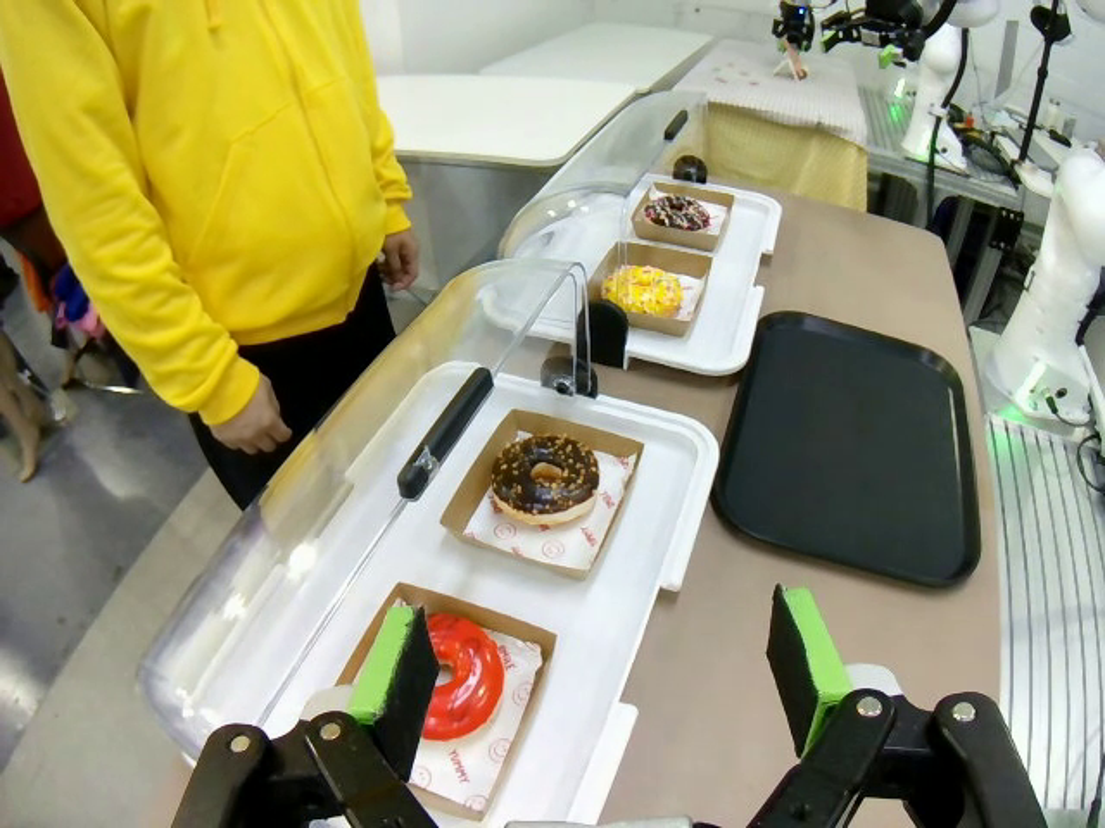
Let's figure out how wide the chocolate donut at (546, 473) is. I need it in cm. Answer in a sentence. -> To fit around the chocolate donut at (546, 473), the fingers should spread 8.9 centimetres.
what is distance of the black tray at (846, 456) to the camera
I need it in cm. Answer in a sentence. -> The distance from the camera to the black tray at (846, 456) is 57.0 centimetres.
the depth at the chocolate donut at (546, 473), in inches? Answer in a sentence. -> From the viewpoint of this photo, the chocolate donut at (546, 473) is 20.9 inches away.
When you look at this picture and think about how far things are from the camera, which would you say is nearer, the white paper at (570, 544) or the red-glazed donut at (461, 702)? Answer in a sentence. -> In the depth comparison of the white paper at (570, 544) and the red-glazed donut at (461, 702), the closer one is the red-glazed donut.
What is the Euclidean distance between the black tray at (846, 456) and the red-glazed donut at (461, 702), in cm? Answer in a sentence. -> The estimated distance from the red-glazed donut at (461, 702) to the black tray at (846, 456) is 42.5 centimetres.
